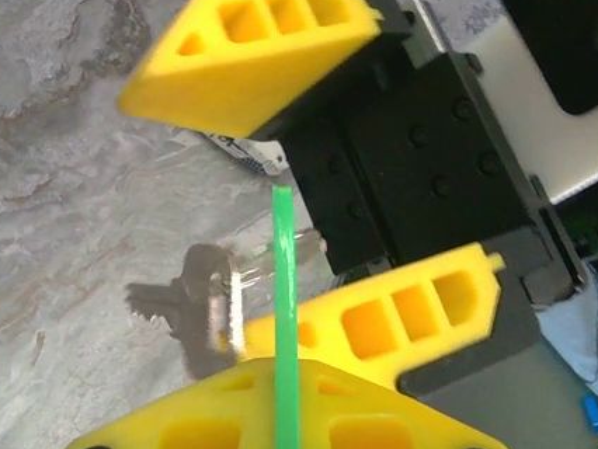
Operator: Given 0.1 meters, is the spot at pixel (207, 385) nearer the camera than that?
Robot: yes
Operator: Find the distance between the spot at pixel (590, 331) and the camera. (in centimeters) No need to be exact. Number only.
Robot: 82
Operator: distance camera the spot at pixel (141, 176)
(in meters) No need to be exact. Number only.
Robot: 0.48
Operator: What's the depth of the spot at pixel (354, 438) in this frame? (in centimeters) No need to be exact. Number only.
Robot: 7
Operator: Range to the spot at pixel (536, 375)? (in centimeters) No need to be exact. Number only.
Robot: 73
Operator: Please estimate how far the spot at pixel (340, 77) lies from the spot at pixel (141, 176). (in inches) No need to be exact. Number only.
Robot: 14
